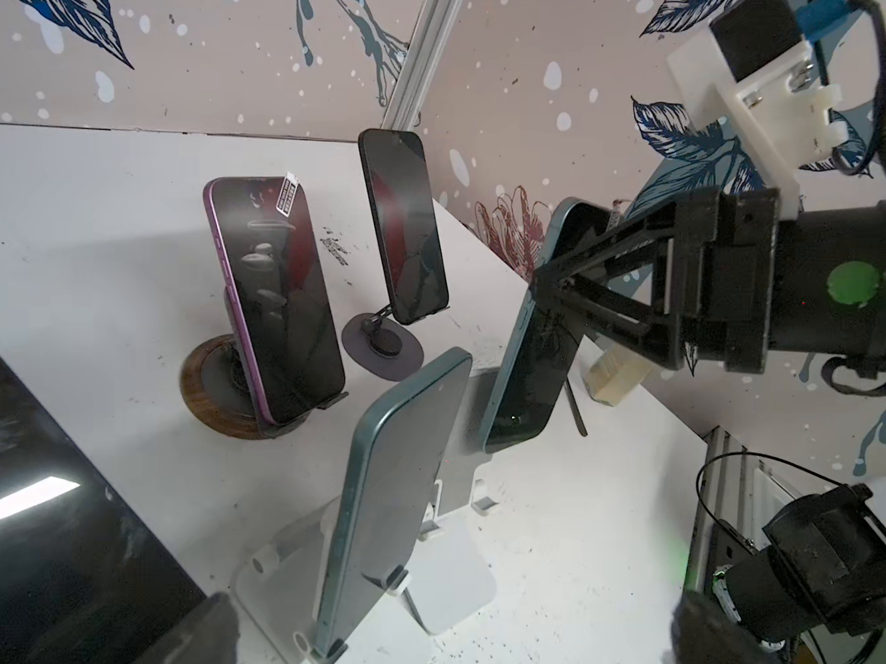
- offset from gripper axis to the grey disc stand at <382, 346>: left: 6.3 cm; down: 10.0 cm
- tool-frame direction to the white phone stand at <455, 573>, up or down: down
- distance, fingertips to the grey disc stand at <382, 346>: 35.3 cm
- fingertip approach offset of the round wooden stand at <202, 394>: 20.8 cm
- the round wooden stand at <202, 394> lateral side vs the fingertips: left
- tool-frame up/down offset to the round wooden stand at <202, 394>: down: 7.5 cm
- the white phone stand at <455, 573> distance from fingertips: 24.3 cm
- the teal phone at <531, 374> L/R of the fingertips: right
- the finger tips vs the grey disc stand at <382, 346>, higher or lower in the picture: lower
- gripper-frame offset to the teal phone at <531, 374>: right: 5.1 cm; down: 4.4 cm; forward: 17.6 cm
